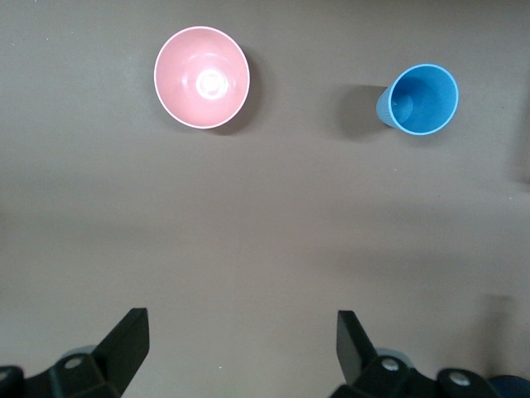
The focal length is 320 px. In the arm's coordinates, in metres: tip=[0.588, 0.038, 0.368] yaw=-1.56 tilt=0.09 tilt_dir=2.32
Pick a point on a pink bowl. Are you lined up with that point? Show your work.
Pink bowl: at (201, 66)
Going straight down, the gripper lands at: (273, 196)
Gap right in the image ≈ -0.108 m
Gap up in the image ≈ 0.203 m
Image right, in the arm's axes = (cos(yaw), sin(yaw)) = (cos(-1.56), sin(-1.56)) = (0.011, -1.000)
Image up, in the arm's axes = (-sin(yaw), cos(yaw)) = (1.000, 0.011)
Move = gap right · image right + gap up · image up = -0.108 · (0.011, -1.000) + 0.203 · (1.000, 0.011) = (0.202, 0.110) m
New position = tip + move = (0.588, 0.038) + (0.202, 0.110) = (0.790, 0.148) m
Distance to move = √(0.202² + 0.110²) = 0.230 m
Lined up (within 0.02 m)? 0.230 ≥ 0.02, so no
